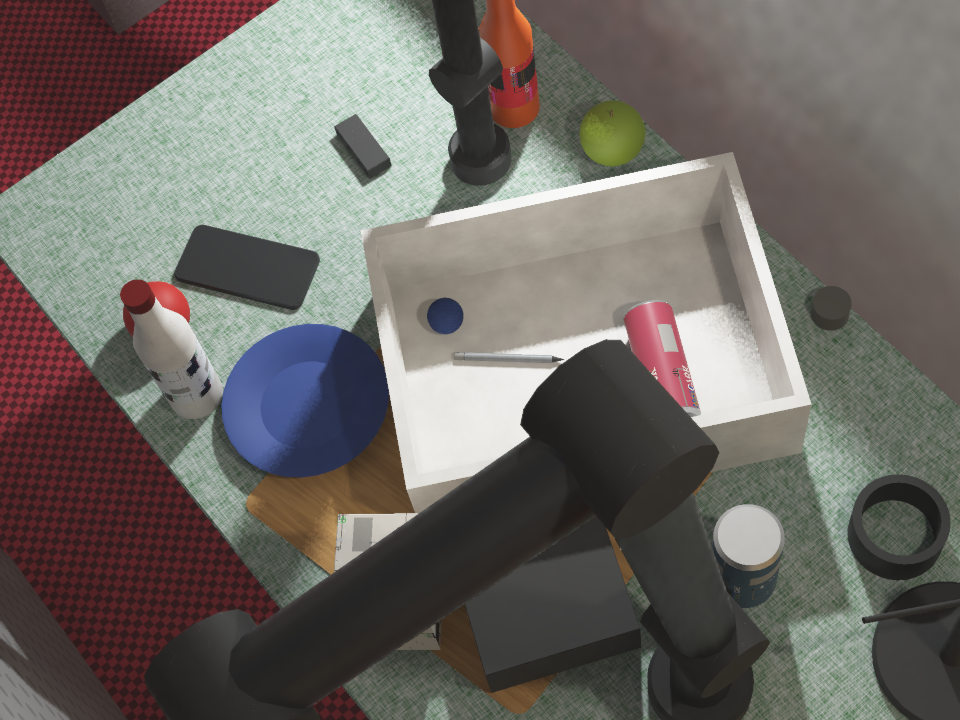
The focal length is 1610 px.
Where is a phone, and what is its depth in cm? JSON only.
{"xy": [247, 267], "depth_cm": 182.2}
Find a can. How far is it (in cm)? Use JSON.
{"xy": [662, 350], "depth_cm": 166.9}
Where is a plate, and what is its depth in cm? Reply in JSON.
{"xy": [305, 400], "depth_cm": 174.2}
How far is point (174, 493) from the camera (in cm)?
254.5
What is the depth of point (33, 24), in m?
3.000
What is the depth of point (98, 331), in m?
1.813
